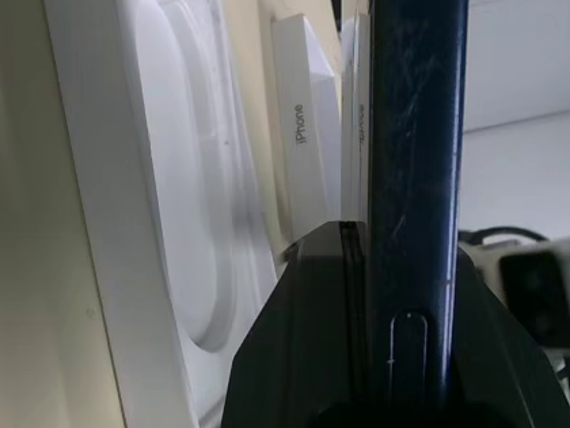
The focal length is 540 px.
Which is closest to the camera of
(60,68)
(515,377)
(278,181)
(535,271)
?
(515,377)

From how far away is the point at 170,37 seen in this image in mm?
235

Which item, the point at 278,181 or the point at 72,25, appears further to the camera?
the point at 278,181

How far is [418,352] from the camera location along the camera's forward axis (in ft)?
0.197

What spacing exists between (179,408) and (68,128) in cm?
9.3

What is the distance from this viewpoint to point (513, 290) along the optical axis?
8.96 inches

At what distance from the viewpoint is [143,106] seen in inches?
6.58

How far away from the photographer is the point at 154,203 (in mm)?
168

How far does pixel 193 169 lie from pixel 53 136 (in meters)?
0.083

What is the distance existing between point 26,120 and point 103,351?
0.228 feet

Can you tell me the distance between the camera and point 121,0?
0.539 ft

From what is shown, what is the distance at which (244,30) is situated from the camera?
0.348 meters

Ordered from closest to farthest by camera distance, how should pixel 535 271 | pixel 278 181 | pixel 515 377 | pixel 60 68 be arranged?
pixel 515 377
pixel 60 68
pixel 535 271
pixel 278 181

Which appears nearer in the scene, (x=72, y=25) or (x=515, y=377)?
(x=515, y=377)

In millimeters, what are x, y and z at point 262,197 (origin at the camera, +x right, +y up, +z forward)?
(-13, 10, 318)

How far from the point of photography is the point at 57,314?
5.78 inches

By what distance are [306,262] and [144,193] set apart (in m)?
0.102

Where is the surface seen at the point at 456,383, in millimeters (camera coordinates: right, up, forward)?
(20, -20, 63)

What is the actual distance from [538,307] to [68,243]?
17.9cm

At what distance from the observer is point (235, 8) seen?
33.7 centimetres

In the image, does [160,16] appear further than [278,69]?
No

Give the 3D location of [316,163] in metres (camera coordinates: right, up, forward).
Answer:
(0.023, 0.036, 0.386)

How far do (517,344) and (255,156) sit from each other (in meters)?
0.261
